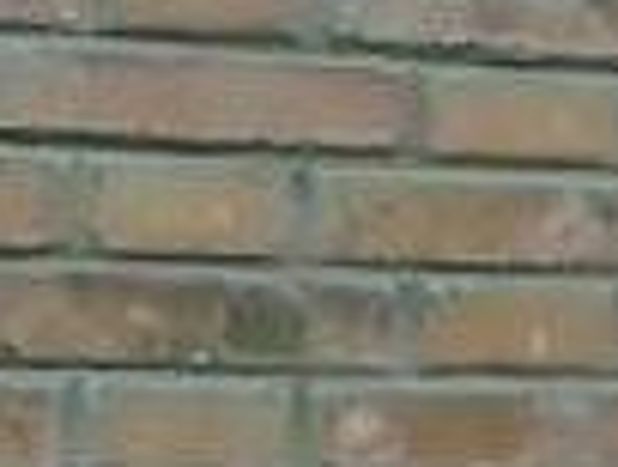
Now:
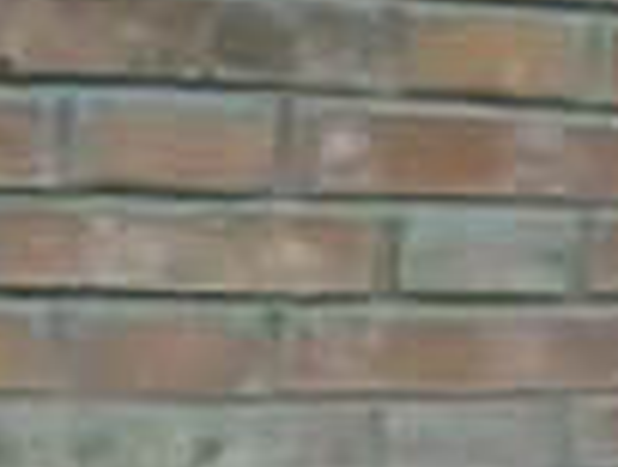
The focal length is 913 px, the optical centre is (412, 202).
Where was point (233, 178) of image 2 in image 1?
[247, 463]
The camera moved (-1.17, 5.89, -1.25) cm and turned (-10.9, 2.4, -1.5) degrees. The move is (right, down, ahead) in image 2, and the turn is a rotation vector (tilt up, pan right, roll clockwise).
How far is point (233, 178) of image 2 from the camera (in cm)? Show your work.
Same point in image 1: (247, 463)
Lens distortion: too large to triangulate
Depth ≈ 50.0 cm
